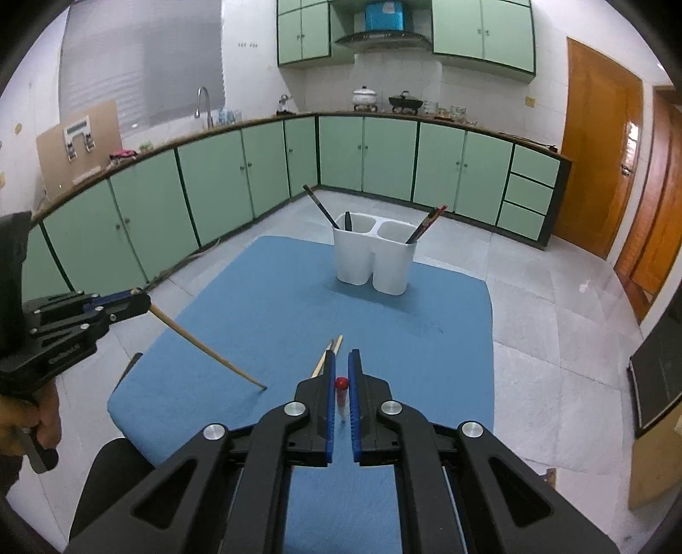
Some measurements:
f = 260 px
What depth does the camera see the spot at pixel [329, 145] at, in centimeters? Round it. 214 centimeters
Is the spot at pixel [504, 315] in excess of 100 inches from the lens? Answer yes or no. no
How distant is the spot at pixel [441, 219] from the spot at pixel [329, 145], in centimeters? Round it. 121 centimeters
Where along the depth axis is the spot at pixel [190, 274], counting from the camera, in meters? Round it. 1.42 meters
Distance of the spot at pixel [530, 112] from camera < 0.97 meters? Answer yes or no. no
